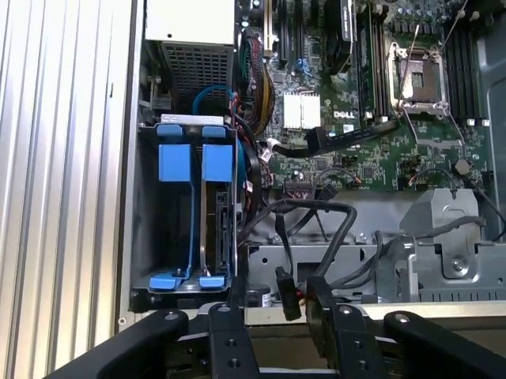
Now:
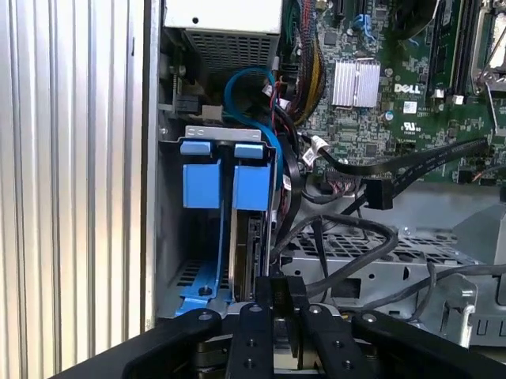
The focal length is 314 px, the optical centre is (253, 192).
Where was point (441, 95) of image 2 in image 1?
[370, 116]
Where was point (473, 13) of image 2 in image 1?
[383, 59]
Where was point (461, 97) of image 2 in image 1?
[386, 117]
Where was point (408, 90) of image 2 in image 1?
[345, 116]
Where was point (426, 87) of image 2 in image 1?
[358, 113]
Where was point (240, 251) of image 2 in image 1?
[210, 220]
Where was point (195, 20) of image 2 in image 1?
[169, 36]
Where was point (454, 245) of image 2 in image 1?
hidden
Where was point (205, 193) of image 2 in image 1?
[177, 168]
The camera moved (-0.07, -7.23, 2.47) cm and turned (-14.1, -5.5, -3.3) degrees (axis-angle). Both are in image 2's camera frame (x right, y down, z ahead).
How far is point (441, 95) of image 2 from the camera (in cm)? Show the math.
In image 1: (370, 116)
Lens distortion: small
Without the rotation = (370, 116) rotated by (14.1, 5.5, 3.3) degrees = (427, 30)
Shift in y = 30 − 95 = -65 px
Pixels from centre = 30 − 192 = -162 px
Depth = (focal length × move down − pixels from centre × move ahead) ÷ shift = (314 × (-7.23) − (-162) × 2.47) ÷ (-65) = (-2270.22 − (-400.14)) ÷ (-65) = -1870.08 ÷ (-65) = 28.8 cm
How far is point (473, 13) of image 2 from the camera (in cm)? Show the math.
In image 1: (383, 59)
Lens distortion: small
Without the rotation = (383, 59) rotated by (14.1, 5.5, 3.3) degrees = (456, -45)
Shift in y = -45 − 13 = -58 px
Pixels from centre = -45 − 192 = -237 px
Depth = (focal length × move down − pixels from centre × move ahead) ÷ shift = (314 × (-7.23) − (-237) × 2.47) ÷ (-58) = (-2270.22 − (-585.39)) ÷ (-58) = -1684.83 ÷ (-58) = 29.0 cm
